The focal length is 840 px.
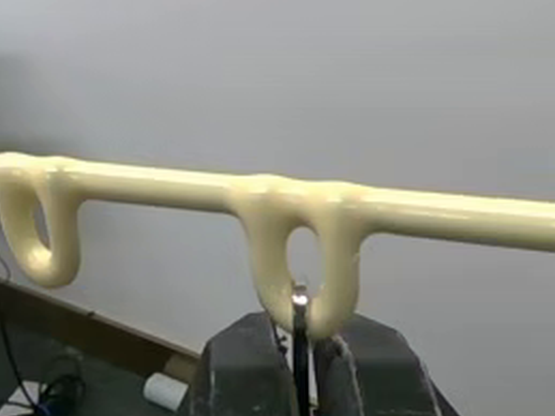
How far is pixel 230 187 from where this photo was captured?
0.10 metres

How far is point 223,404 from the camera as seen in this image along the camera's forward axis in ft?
0.25

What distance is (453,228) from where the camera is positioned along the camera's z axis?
0.09 metres

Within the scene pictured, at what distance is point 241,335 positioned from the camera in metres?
0.09

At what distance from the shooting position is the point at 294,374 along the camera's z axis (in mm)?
88

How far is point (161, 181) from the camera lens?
10.2 cm
